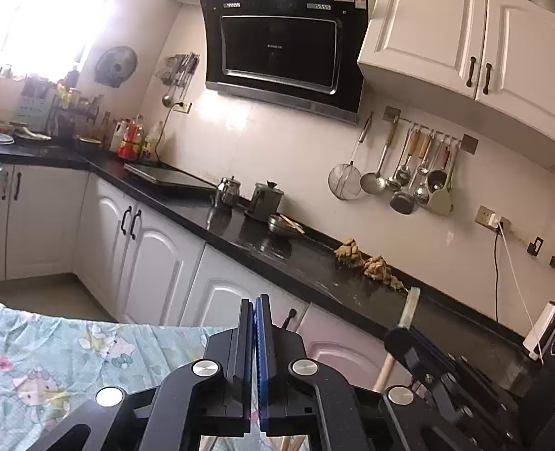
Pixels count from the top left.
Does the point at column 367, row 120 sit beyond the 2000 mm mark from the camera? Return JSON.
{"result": false}

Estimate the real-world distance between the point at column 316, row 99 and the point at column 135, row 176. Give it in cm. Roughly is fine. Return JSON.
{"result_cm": 88}

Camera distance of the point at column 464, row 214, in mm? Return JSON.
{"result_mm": 1098}

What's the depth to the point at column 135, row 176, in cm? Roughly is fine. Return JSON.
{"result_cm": 124}

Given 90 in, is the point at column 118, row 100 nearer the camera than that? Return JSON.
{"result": true}

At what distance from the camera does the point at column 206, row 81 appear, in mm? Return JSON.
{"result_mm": 1556}

